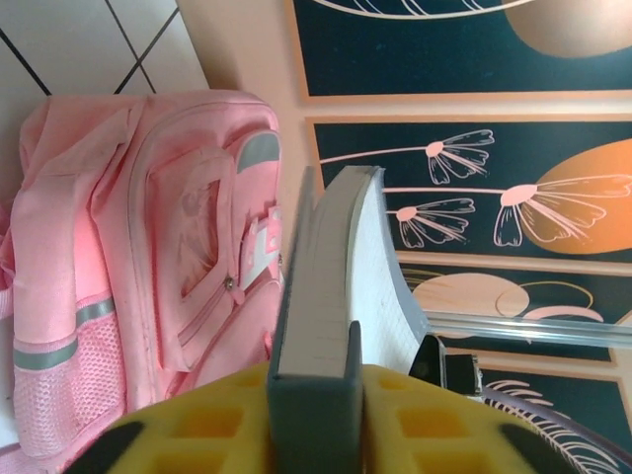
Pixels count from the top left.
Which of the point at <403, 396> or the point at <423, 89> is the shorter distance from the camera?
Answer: the point at <403, 396>
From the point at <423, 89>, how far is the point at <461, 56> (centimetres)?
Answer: 5.5 cm
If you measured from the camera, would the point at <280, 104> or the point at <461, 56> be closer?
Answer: the point at <461, 56>
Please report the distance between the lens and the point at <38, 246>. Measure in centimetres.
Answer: 18.9 cm
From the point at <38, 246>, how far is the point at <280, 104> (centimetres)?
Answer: 37.8 cm
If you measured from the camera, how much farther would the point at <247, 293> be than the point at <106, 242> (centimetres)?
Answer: 20.1 cm
